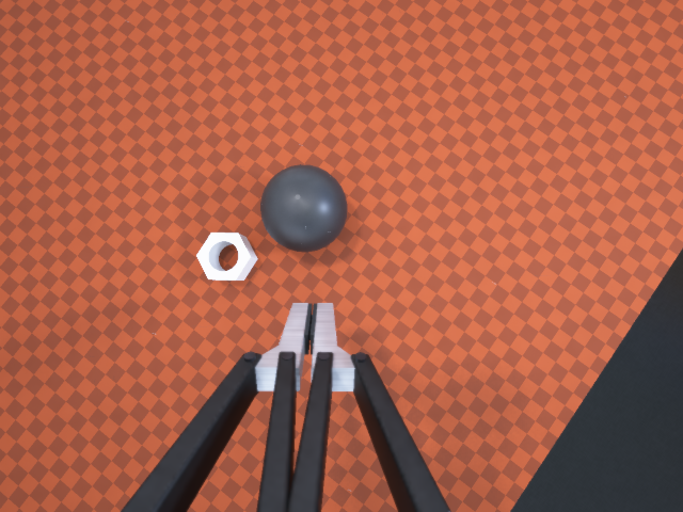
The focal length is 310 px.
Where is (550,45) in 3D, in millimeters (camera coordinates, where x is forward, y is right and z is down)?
(285, 192, -194)

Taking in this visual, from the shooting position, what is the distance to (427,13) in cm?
29.1

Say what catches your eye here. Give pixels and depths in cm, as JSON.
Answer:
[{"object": "nut", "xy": [215, 251], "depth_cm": 26.2}, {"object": "ball", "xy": [303, 208], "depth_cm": 20.8}]

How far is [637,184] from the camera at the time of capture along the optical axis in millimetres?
272

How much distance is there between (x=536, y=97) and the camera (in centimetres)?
28.1

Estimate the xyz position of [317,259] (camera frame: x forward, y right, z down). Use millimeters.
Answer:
(270, -21, 3)

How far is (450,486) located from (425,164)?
0.270m

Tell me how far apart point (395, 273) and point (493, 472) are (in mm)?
178

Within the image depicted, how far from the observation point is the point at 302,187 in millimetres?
209

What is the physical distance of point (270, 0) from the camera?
29.5 centimetres

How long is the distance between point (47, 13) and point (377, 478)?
52.1 centimetres

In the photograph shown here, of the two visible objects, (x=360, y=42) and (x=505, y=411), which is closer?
(x=505, y=411)

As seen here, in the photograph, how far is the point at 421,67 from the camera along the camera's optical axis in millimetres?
286

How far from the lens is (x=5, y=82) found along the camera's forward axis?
29.2cm

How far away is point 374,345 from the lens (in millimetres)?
263

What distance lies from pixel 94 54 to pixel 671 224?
54.5cm

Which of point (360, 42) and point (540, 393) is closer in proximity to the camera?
point (540, 393)

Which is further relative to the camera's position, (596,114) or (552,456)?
(552,456)
